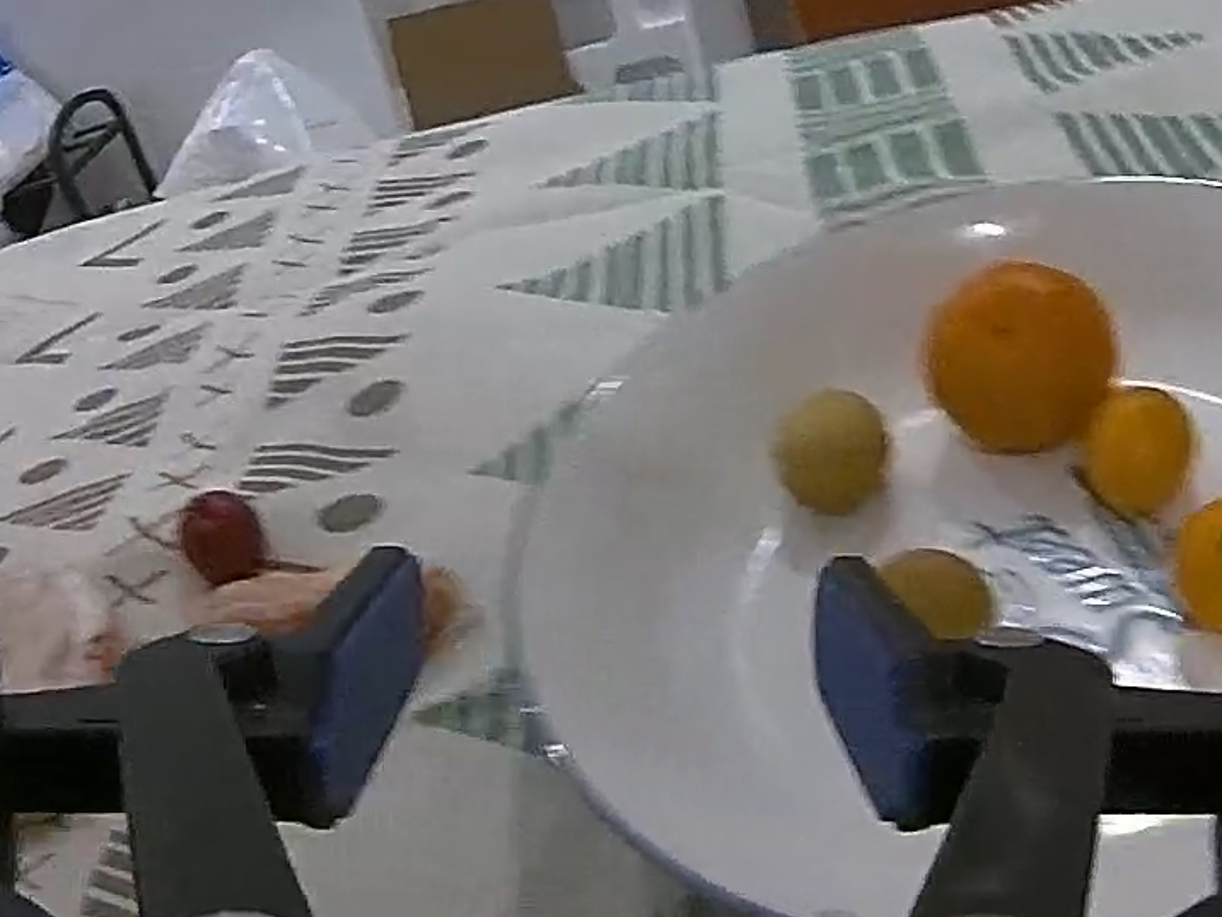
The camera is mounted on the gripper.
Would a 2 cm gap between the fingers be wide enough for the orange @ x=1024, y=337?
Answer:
No.
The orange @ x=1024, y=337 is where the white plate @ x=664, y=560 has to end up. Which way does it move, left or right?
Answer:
Right.
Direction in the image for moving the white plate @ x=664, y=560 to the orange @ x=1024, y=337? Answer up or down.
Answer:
Up.
